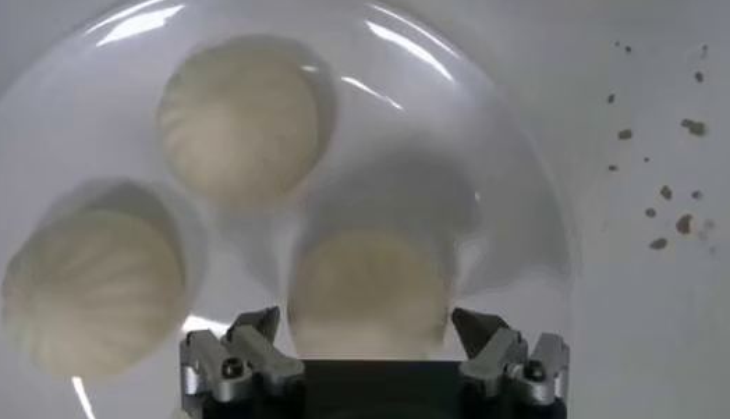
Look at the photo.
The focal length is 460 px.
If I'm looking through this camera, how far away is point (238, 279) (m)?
0.244
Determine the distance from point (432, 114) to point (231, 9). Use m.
0.118
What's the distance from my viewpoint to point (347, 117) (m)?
0.247
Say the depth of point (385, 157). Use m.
0.249
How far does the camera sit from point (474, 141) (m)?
0.247
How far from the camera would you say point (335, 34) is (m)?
0.238
